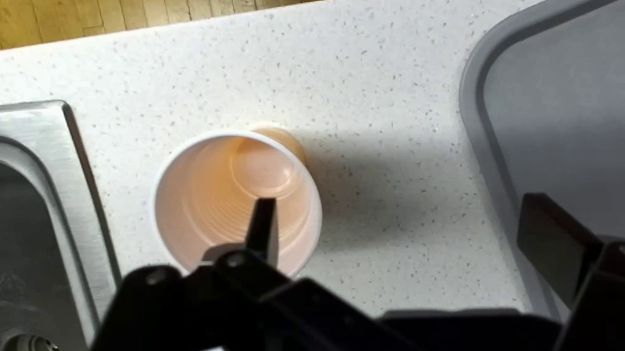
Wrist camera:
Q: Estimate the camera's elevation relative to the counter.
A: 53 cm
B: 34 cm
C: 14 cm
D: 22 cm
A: B
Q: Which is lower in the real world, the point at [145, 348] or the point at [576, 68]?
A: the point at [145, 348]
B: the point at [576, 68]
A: B
